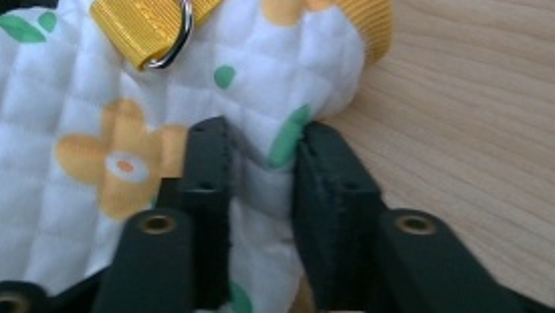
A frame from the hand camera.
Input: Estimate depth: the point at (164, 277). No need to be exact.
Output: It's 57mm away.
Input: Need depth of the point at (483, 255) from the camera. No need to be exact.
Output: It's 123mm away.
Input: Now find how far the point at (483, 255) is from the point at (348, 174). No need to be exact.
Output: Just about 64mm.
